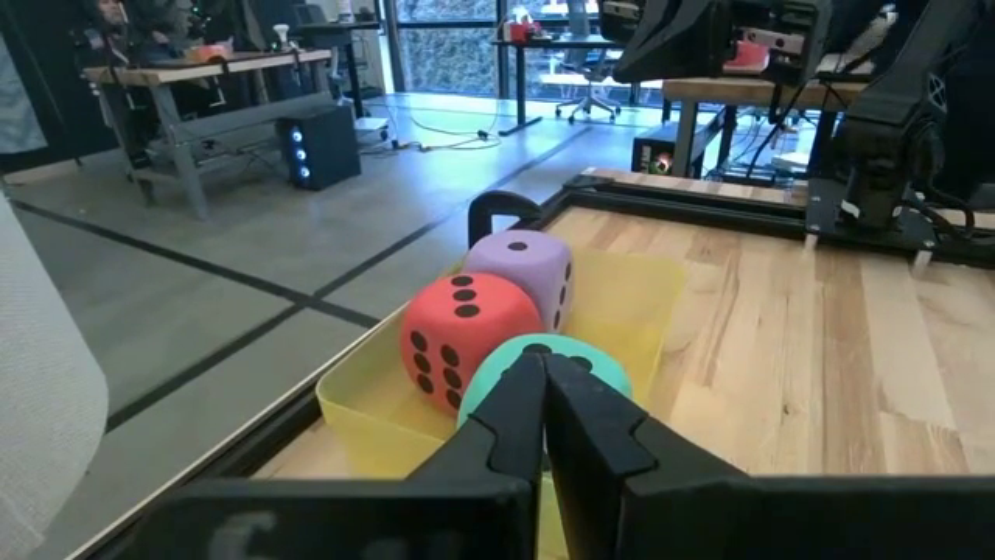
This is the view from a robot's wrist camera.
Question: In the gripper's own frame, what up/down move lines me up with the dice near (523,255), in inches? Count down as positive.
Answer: 2.5

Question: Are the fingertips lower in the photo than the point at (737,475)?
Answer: no

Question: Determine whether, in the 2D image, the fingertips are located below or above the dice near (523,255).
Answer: below

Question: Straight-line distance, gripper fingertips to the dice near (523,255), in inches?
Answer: 12.0

